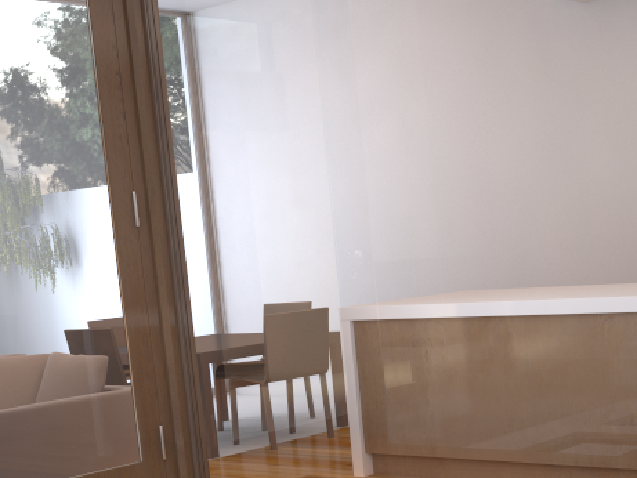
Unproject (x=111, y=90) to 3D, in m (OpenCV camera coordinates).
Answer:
(-0.81, -0.59, 5.32)

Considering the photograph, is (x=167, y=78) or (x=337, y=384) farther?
(x=167, y=78)

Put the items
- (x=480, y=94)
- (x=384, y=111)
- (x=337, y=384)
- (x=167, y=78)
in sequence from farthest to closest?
(x=167, y=78), (x=337, y=384), (x=384, y=111), (x=480, y=94)

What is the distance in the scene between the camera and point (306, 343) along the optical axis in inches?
188

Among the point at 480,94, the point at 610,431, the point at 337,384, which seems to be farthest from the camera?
the point at 337,384

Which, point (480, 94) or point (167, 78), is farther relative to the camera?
point (167, 78)

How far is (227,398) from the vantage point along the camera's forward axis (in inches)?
204

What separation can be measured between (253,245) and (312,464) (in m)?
0.92

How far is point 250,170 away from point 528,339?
1.53m

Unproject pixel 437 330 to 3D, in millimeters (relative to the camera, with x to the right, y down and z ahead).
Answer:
(413, 323, 4226)

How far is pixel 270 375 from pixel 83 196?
3.42ft

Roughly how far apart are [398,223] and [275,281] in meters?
0.74

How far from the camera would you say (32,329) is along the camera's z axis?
16.5ft

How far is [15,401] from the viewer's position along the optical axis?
4970 millimetres

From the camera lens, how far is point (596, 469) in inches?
146

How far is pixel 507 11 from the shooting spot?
12.8ft

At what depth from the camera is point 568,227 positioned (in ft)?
12.3

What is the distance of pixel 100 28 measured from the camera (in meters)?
5.31

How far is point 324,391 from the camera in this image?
4712 millimetres

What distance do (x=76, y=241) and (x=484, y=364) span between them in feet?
6.25

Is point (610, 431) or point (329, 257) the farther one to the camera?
point (329, 257)

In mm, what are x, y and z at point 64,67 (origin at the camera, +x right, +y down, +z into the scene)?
(-964, -661, 5210)

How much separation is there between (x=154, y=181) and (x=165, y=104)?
32 cm
